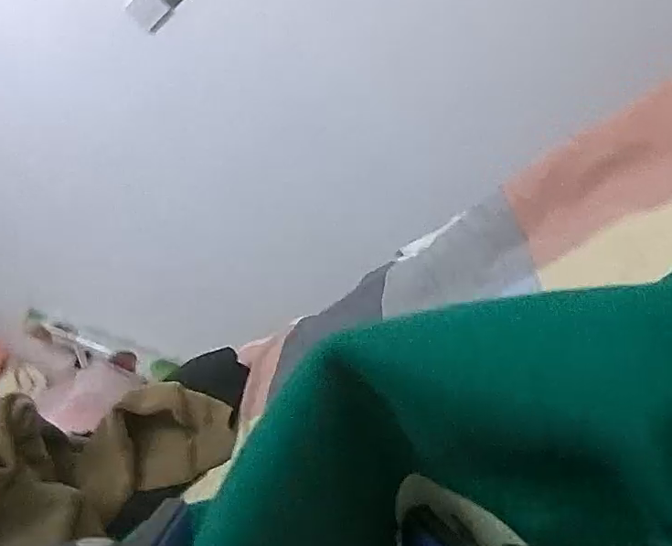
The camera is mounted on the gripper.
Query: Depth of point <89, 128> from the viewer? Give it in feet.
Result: ~5.4 ft
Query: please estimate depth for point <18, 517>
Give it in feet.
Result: ~2.0 ft
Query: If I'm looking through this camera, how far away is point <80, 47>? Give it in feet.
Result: ~5.0 ft
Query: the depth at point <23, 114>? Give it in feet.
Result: ~5.4 ft
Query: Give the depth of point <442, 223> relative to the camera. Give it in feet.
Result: ~5.4 ft
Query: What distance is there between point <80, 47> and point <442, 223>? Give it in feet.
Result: ~3.3 ft
